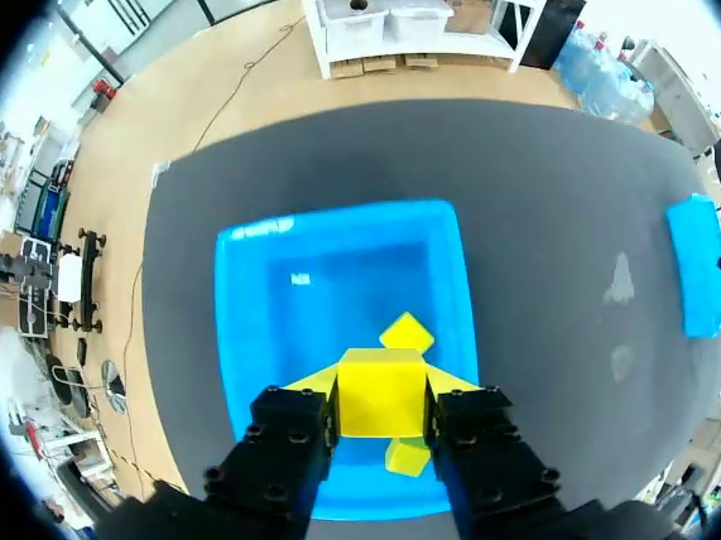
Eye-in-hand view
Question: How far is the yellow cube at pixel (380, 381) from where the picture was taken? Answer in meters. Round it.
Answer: 0.10

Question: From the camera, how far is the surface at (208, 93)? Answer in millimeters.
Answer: 1241

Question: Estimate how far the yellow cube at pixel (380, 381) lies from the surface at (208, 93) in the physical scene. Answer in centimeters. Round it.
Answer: 193

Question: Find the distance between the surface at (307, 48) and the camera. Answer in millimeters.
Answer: 1217

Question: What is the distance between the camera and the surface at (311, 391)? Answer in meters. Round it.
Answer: 0.09

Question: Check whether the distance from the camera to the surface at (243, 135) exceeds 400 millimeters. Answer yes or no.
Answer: no

